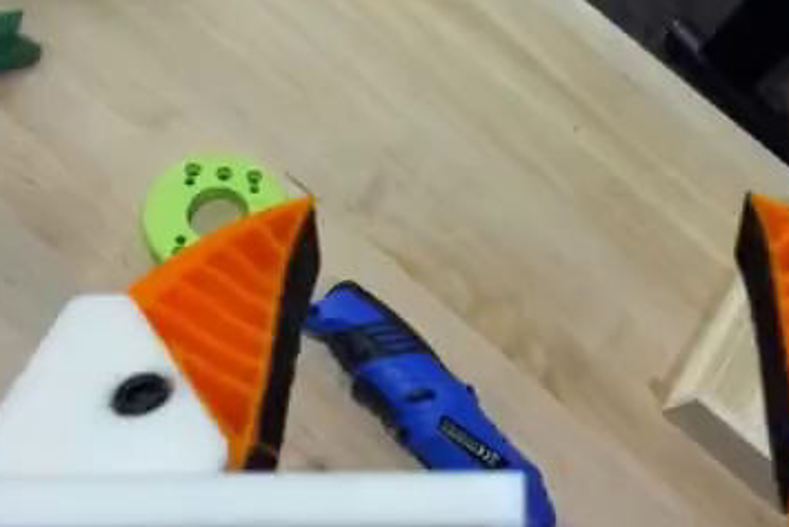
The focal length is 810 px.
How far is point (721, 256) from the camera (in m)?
0.670
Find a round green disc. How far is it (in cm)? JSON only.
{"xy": [203, 181], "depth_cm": 53.0}
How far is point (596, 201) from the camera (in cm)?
65.1
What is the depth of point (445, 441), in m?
0.490
